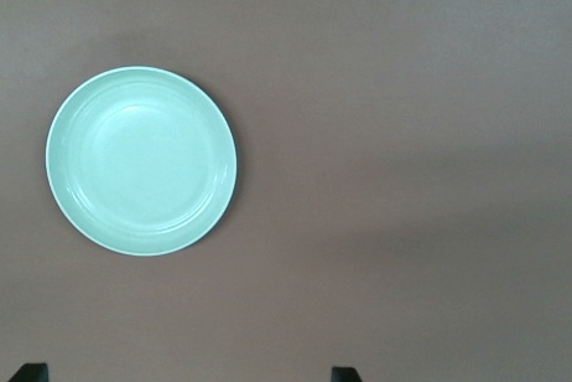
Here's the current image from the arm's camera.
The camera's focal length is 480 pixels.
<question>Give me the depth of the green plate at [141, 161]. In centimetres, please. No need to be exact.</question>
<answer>Approximately 52 centimetres</answer>
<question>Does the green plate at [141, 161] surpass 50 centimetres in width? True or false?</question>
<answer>False</answer>
